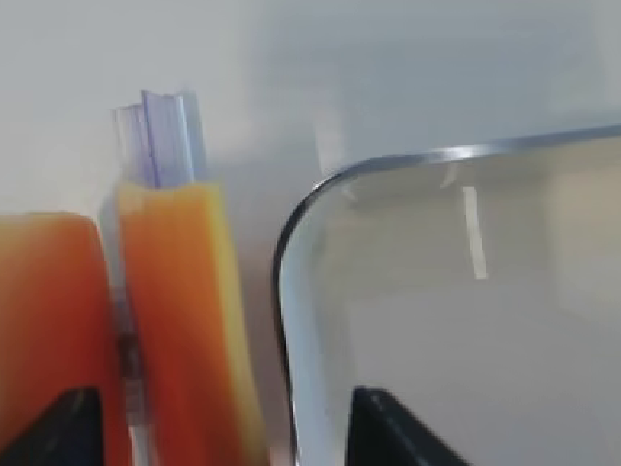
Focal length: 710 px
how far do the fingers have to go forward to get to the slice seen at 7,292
0.009 m.
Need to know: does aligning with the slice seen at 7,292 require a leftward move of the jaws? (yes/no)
Yes.
